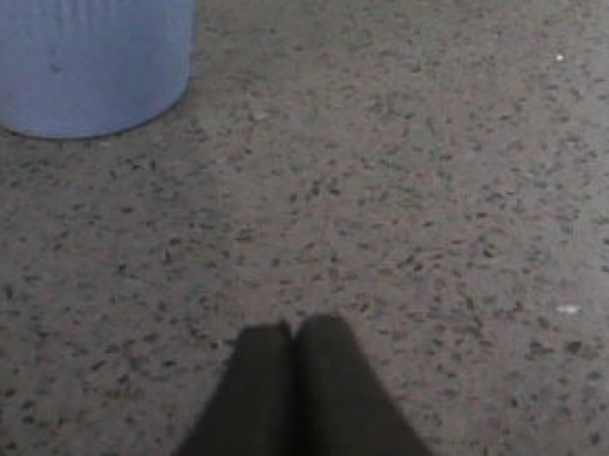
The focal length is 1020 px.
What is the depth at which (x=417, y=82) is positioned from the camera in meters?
0.28

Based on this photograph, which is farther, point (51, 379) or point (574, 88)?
point (574, 88)

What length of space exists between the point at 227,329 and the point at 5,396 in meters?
0.04

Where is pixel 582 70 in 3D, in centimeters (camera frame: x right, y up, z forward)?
(7.8, 4.4, 28.4)

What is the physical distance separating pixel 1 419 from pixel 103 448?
0.02m

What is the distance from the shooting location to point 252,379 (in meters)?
0.10

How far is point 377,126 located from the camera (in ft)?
0.86

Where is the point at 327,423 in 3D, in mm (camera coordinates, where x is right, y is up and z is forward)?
(2, -16, 86)

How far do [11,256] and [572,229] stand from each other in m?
0.12

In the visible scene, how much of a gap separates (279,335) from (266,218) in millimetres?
128

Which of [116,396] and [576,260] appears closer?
[116,396]

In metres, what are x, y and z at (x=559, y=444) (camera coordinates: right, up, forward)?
(0.044, -0.037, 0.181)

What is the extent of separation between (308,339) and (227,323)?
0.10m

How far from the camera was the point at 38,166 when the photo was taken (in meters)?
0.25

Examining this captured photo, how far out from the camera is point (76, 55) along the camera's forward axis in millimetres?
230

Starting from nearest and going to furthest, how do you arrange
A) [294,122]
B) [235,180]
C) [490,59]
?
[235,180] < [294,122] < [490,59]

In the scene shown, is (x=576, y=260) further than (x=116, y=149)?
No

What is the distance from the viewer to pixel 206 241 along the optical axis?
0.742 ft

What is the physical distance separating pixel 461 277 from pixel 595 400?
0.128 ft

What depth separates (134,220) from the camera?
0.763 feet

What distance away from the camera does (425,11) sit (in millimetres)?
316

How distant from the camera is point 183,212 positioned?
0.769ft

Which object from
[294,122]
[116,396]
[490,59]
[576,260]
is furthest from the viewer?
[490,59]
